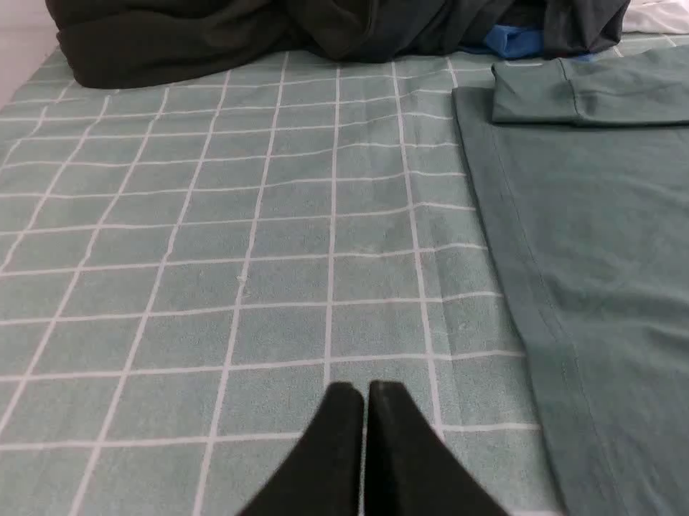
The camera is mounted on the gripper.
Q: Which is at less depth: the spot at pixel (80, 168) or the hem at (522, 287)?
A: The hem at (522, 287)
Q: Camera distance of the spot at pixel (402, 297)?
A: 34.2 cm
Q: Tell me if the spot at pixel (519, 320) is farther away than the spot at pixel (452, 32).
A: Nope
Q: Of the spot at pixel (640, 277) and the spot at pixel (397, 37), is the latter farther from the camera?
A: Yep
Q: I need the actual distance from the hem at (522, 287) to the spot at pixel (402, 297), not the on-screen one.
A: 6.3 cm
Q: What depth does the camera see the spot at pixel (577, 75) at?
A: 51.4 cm
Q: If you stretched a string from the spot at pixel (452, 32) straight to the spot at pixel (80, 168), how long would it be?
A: 32.4 cm
